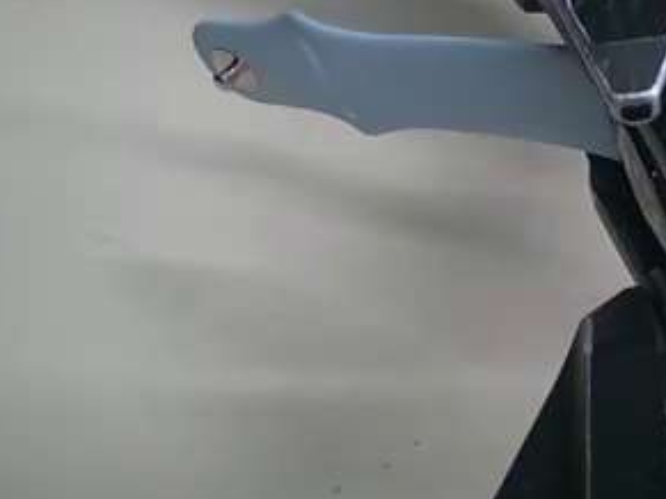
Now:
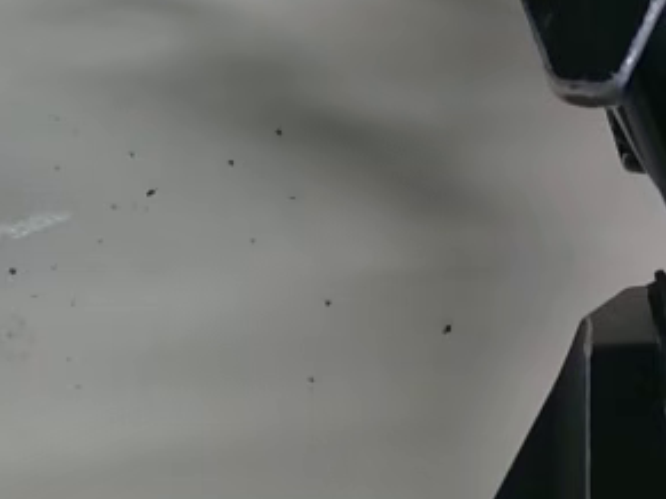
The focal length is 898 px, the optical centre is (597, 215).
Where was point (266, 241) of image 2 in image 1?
out of view
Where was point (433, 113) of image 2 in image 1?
[517, 416]
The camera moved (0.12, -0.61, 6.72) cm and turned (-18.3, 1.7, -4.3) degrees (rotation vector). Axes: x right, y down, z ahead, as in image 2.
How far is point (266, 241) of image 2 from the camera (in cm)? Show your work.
In image 1: out of view, so can't triangulate
Depth ≈ 13.0 cm
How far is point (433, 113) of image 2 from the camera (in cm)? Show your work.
In image 1: (517, 416)
Lens distortion: small
With the camera's turn undone = (517, 416) rotated by (18.3, -1.7, 4.3) degrees = (488, 119)
Parallax in x = 488 - 433 = 55 px
Pixels from centre = 488 - 597 = -109 px
Depth = (focal length * move right - pixels from centre * move ahead) / parallax = (898 * 0.12 - (-109) * 6.72) / 55 = (107.76 - (-732.48)) / 55 = 840.24 / 55 = 15.3 cm
